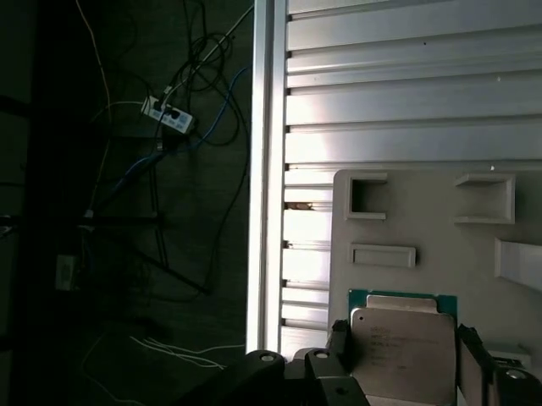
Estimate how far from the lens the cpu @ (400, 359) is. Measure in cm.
15.5

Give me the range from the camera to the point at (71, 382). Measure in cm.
128.2

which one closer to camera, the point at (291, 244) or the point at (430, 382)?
point at (430, 382)

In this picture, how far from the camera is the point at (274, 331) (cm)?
33.5

